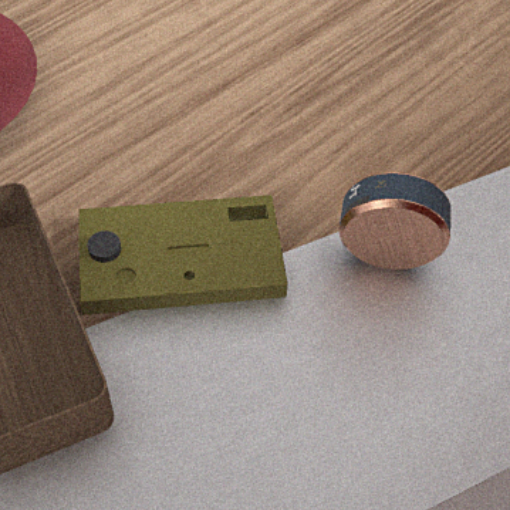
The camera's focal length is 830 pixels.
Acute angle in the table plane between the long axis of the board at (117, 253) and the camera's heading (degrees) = 80
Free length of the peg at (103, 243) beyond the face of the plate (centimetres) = 0.7
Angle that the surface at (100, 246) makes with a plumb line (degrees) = 90
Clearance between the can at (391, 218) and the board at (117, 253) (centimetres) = 4.7
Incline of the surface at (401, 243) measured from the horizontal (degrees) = 90
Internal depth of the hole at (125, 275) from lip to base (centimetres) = 0.4
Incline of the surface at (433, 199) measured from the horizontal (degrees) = 34
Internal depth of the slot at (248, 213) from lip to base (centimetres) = 1.3
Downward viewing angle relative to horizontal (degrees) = 54
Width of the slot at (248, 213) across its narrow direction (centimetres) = 1.5
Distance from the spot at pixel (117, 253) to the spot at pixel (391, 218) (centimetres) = 21.2
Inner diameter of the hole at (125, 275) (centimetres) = 1.5
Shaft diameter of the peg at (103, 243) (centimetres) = 2.5
